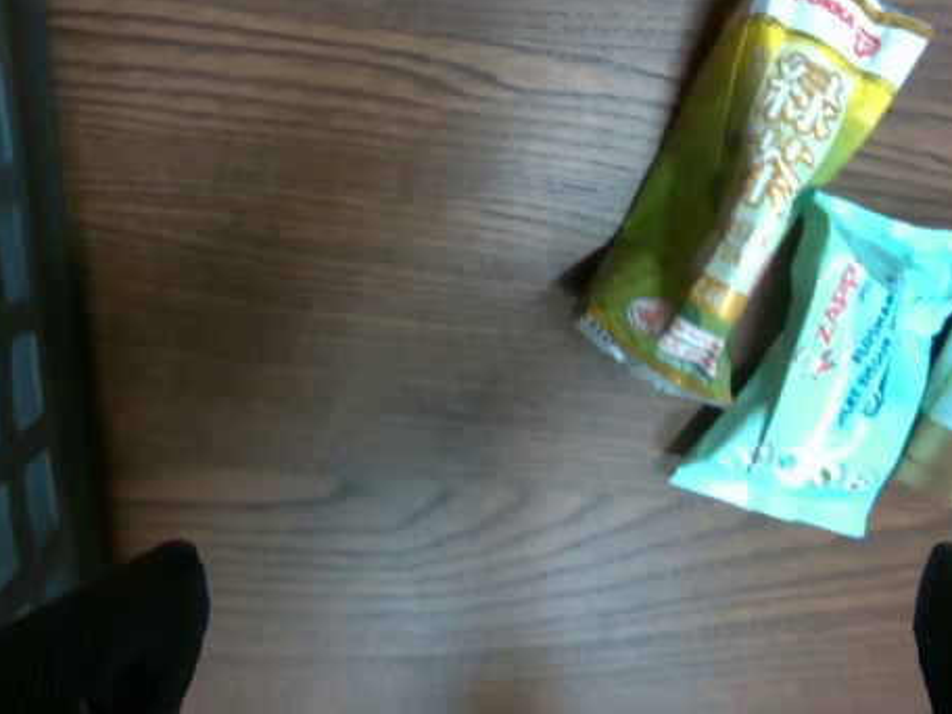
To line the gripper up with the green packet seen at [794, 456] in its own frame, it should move 3.5 inches to the right and 2.9 inches down.
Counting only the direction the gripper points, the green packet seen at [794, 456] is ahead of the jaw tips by 5.1 inches.
